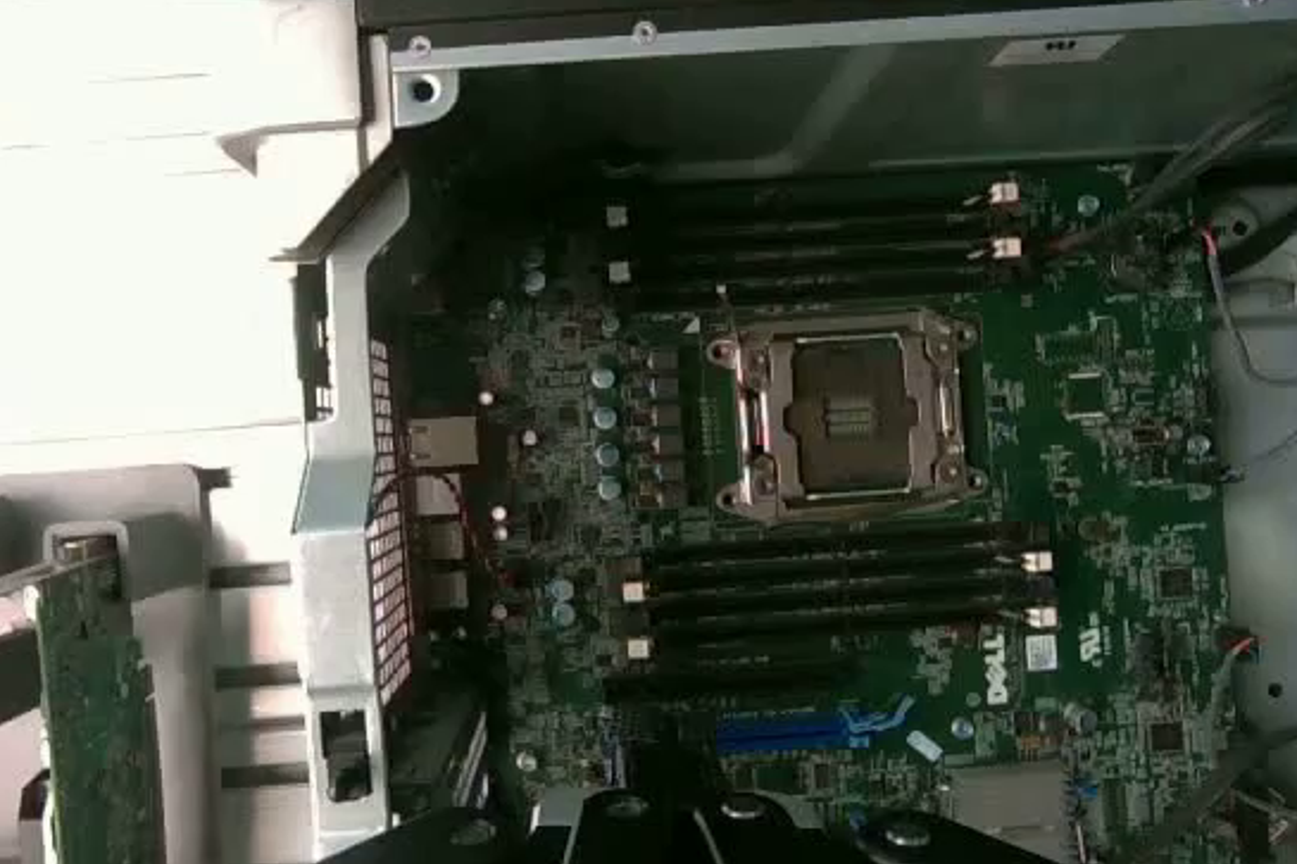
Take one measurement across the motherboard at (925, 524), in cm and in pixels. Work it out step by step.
True size: about 30.1 cm
Opposite edges: (422, 547), (1219, 512)
Size in pixels = sqrt((1219 - 422)^2 + (547 - 512)^2) = 798 px
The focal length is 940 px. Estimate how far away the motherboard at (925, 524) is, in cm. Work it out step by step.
Depth = focal length * true size / size in pixels = 940 * 30.1 / 798 = 35.5 cm
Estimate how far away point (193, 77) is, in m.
0.372
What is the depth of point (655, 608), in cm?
34.6
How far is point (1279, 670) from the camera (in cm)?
35.8
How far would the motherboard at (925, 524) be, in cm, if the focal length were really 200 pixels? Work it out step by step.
Depth = focal length * true size / size in pixels = 200 * 30.1 / 798 = 7.5 cm
